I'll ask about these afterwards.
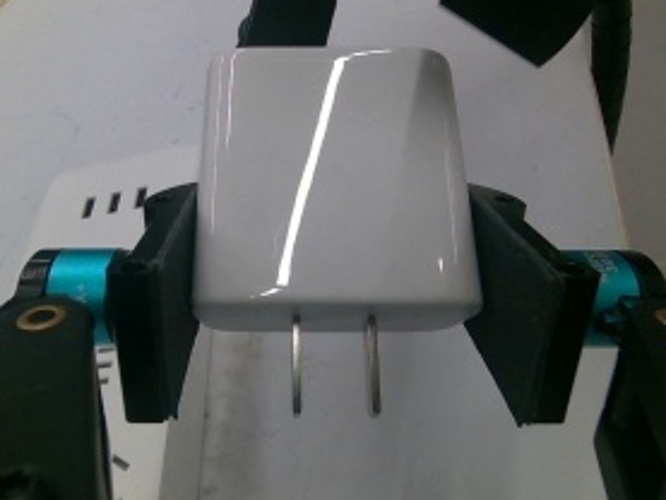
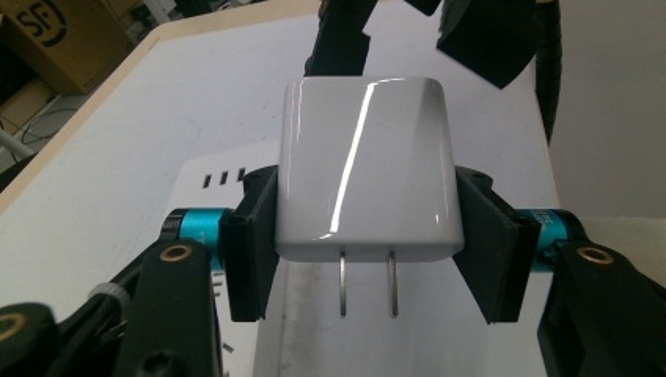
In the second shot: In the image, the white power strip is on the left.
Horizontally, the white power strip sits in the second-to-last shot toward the left.
